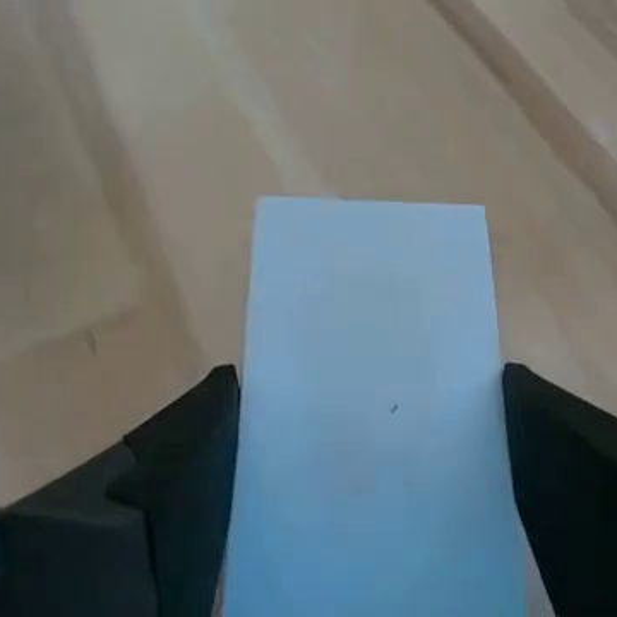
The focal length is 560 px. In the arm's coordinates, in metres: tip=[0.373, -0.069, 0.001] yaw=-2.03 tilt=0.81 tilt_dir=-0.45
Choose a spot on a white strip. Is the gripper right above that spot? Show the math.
White strip: pixel (376, 525)
Where the gripper would land: (361, 433)
Error right in the picture ~ 0.002 m
Error up in the picture ~ -0.020 m
Picture right, in the arm's axes = (cos(yaw), sin(yaw)) = (cos(-2.03), sin(-2.03)) = (-0.443, -0.896)
Picture up, in the arm's axes = (-sin(yaw), cos(yaw)) = (0.896, -0.443)
Move = error right * picture right + error up * picture up = 0.002 * (-0.443, -0.896) + (-0.020) * (0.896, -0.443) = (-0.019, 0.007) m
Goal = tip + move = (0.373, -0.069) + (-0.019, 0.007) = (0.354, -0.062) m
Length of the move = sqrt((-0.019)**2 + 0.007**2) = 0.02025 m
Lined up (within 0.02 m)? 0.02025 >= 0.02, so no
